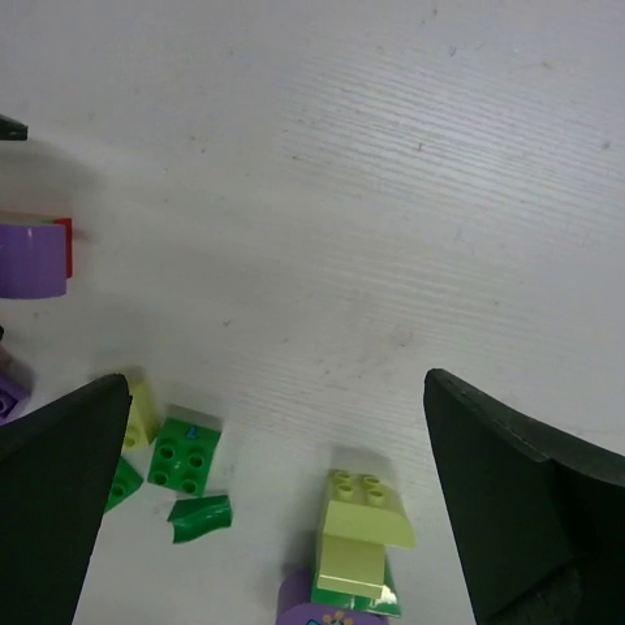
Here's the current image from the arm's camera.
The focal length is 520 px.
### If this photo were flipped vertically, which side would the green lego @ column 126, row 482 be on, left or right? Answer in JSON.
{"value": "left"}

### Someone sharing the camera's viewpoint is told to glance toward the green lego @ column 126, row 482. With 12 o'clock straight ahead, should they glance nearer 3 o'clock or 9 o'clock? Answer in JSON.
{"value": "9 o'clock"}

